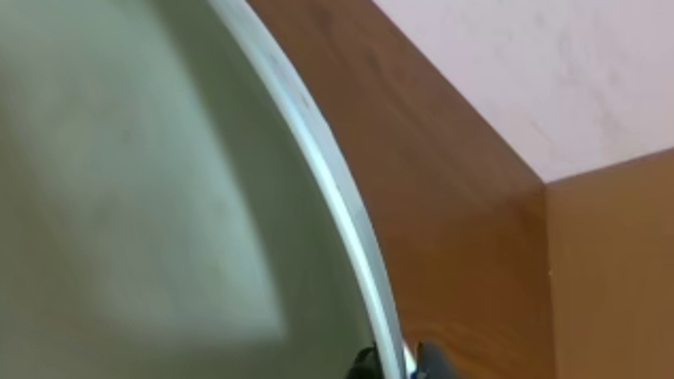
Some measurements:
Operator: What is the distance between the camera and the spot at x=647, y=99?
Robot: about 0.77 metres
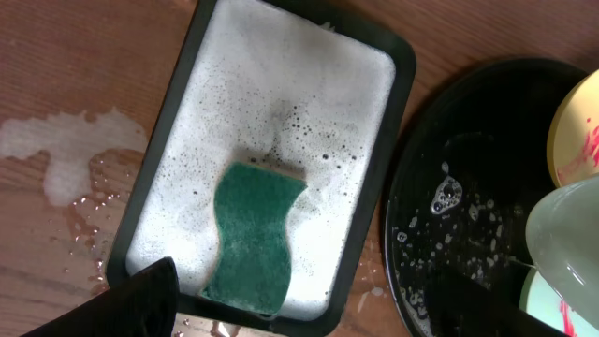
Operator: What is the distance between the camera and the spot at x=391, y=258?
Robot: about 0.30 metres
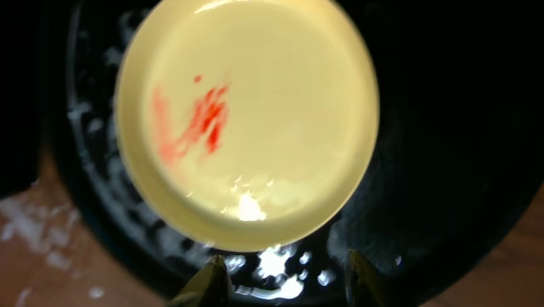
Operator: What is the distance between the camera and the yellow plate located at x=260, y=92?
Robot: about 0.23 metres
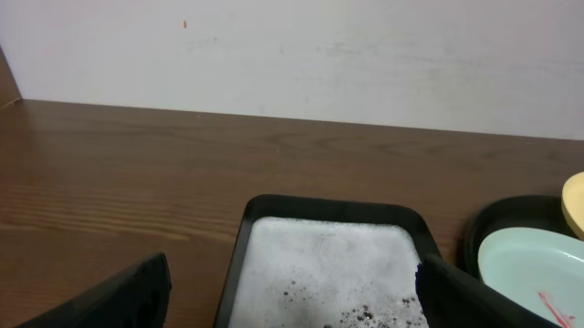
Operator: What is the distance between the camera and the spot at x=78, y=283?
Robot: about 0.26 metres
